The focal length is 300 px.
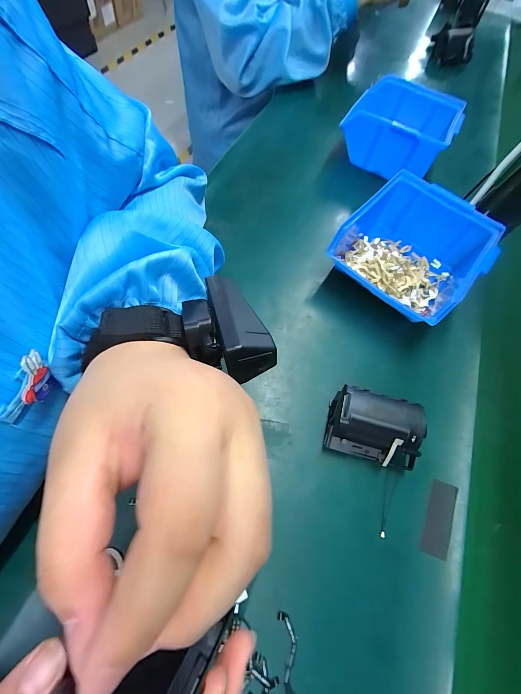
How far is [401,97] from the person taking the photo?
0.388 meters

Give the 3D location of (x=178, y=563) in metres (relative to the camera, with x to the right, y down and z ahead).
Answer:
(-0.021, 0.056, 0.078)

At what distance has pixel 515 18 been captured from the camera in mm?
601

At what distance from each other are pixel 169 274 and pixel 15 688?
18.4 cm

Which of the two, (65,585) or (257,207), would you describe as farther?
(257,207)

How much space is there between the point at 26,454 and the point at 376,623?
0.807 feet

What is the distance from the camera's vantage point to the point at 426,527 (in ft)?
0.750

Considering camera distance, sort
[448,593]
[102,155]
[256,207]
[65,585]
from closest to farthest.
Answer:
1. [65,585]
2. [102,155]
3. [448,593]
4. [256,207]

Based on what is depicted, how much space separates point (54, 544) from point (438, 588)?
0.246m

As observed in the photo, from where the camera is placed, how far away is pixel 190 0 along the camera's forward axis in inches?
17.66

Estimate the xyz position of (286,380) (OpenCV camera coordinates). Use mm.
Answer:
(24, 31, 273)

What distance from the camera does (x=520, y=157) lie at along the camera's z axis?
286mm

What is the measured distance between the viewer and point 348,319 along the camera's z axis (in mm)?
312

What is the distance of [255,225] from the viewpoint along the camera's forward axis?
358 mm

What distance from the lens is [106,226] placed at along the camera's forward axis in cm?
17.2

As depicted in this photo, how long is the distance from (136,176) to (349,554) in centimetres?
31.7

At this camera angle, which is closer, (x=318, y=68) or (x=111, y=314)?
(x=111, y=314)

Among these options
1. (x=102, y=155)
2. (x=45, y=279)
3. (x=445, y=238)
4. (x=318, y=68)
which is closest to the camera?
(x=45, y=279)

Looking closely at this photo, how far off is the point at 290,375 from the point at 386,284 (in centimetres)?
13.8

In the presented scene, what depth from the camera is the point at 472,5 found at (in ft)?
1.894

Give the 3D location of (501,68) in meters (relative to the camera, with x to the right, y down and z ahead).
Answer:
(0.390, -0.452, 0.484)

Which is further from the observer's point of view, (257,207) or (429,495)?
(257,207)

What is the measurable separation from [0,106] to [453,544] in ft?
1.189
